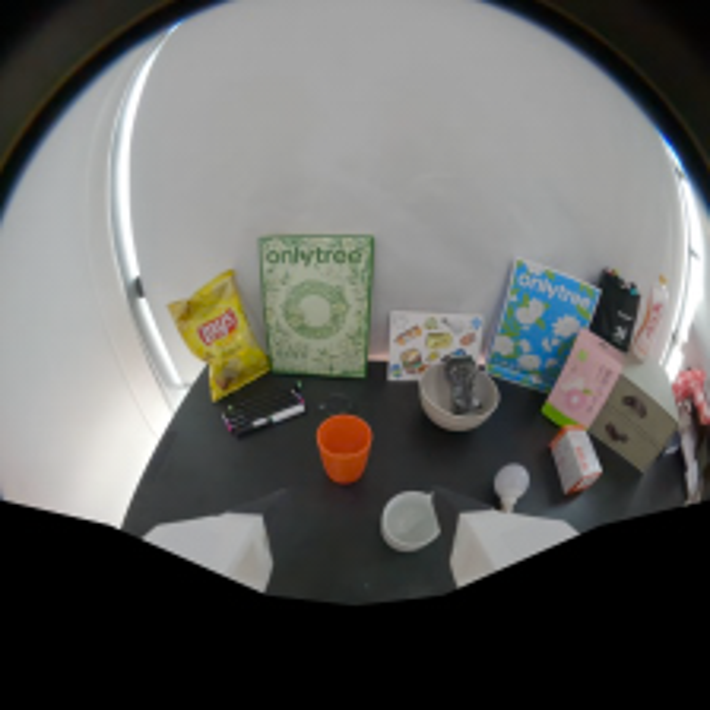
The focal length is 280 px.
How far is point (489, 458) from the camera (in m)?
0.419
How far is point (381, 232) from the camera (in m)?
0.459
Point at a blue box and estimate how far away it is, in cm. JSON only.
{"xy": [540, 324], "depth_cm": 47.8}
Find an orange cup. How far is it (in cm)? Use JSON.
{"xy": [343, 448], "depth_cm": 41.4}
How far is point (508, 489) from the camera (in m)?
0.326
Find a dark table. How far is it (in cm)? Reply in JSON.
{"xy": [191, 477], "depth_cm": 36.9}
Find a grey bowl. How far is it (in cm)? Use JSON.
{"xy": [451, 419], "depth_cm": 41.5}
